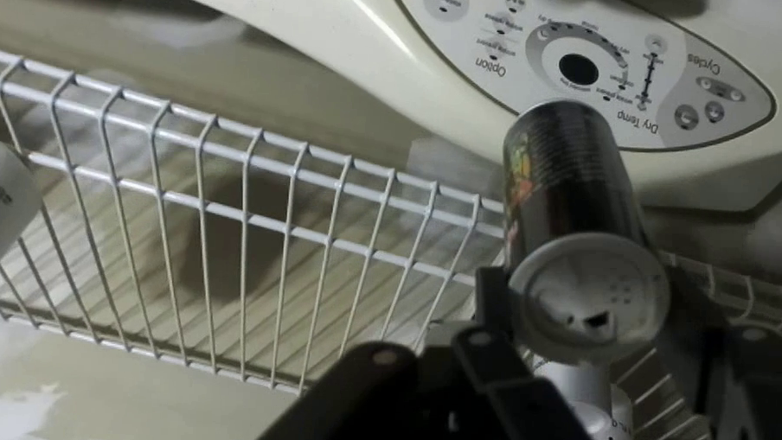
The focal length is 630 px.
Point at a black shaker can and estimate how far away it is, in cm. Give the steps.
Location: (589, 283)
Opposite edges: (505, 242), (641, 223)
Apparent span = sqrt((641 - 505)^2 + (242 - 223)^2) = 137 px
Real span ≈ 3.4 cm
Depth = focal length * real span / apparent span = 630 * 3.4 / 137 = 15.6 cm
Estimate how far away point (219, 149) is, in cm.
33.5
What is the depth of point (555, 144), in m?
0.187
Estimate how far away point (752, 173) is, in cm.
55.7
